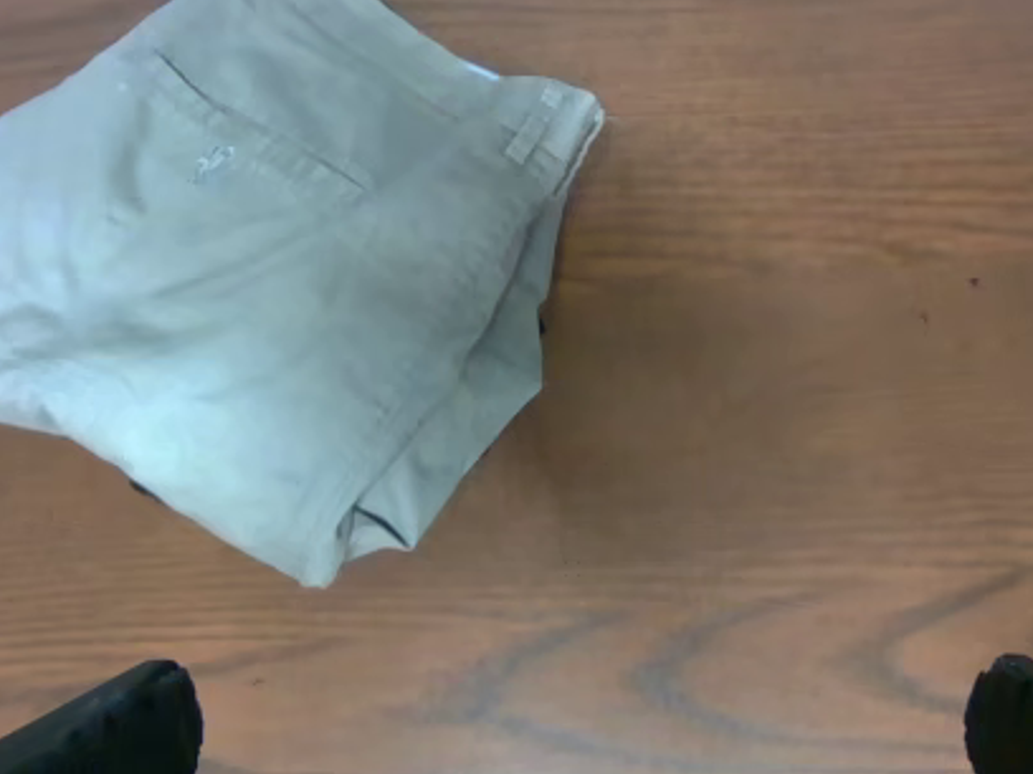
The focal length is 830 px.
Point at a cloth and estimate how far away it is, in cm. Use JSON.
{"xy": [216, 274], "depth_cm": 34.2}
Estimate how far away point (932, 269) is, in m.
0.475
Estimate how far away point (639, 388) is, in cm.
45.8
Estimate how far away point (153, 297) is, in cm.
34.6
